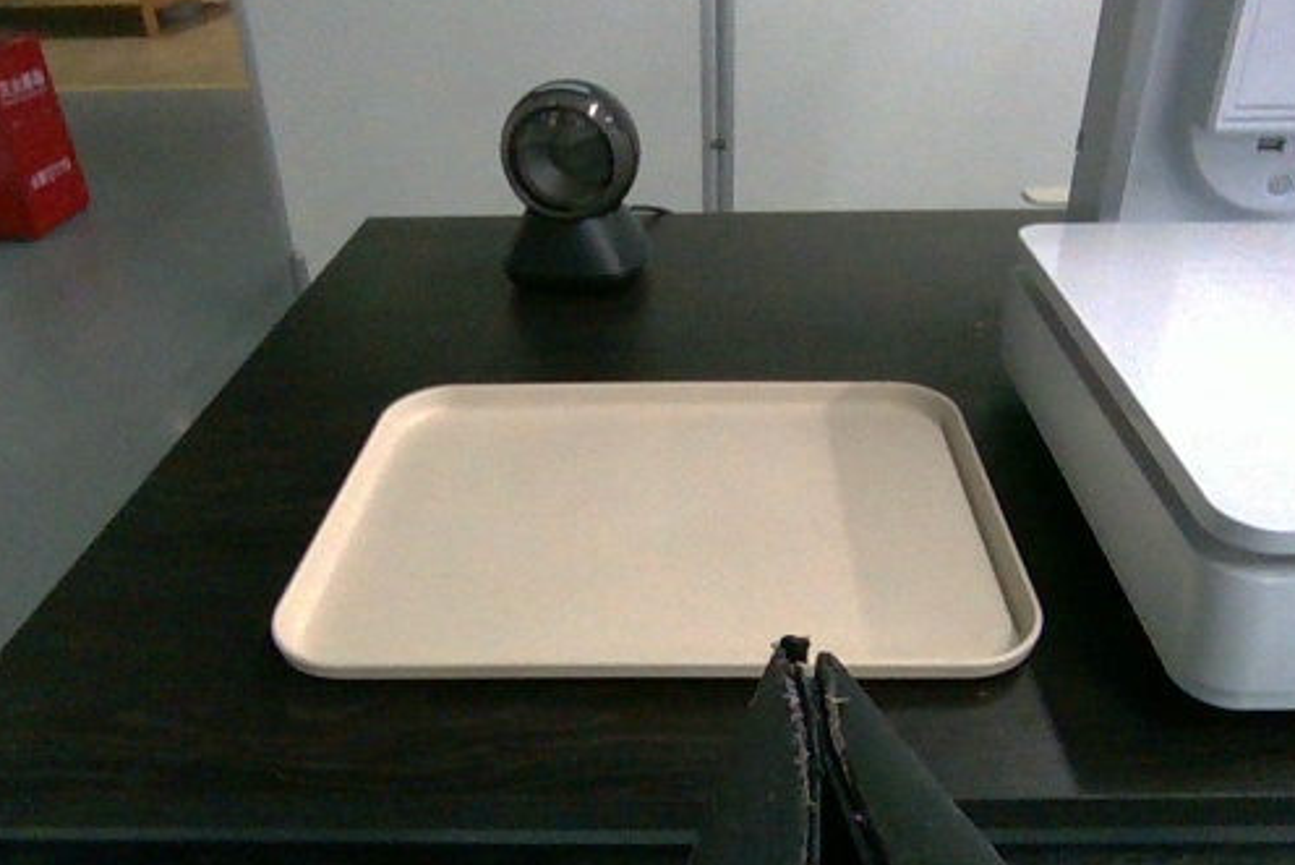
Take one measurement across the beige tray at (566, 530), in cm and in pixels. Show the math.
Physical span: about 30.4 cm
Opposite edges: (319, 530), (1006, 530)
Span in the image = 1006 - 319 = 687 px
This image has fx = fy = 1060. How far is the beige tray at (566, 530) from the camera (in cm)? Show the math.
Depth = focal length * physical span / span in the image = 1060 * 30.4 / 687 = 46.9 cm
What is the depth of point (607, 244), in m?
0.72
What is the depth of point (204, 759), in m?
0.37
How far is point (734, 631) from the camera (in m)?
0.42
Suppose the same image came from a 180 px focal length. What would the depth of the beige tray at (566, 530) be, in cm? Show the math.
Depth = focal length * physical span / span in the image = 180 * 30.4 / 687 = 8.0 cm
